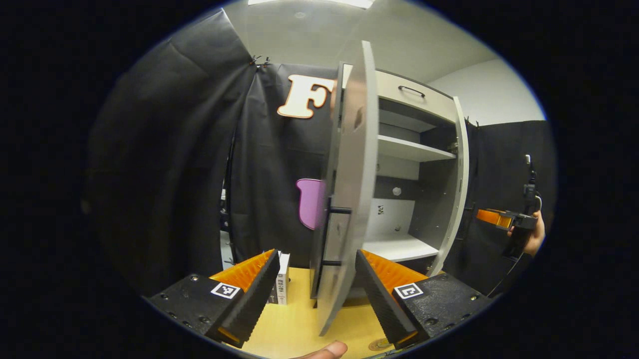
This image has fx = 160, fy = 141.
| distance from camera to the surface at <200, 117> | 416 mm |
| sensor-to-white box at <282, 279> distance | 423 mm |
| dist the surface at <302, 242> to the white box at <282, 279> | 342 mm |
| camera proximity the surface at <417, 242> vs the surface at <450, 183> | The surface at <450, 183> |
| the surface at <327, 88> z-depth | 710 mm |
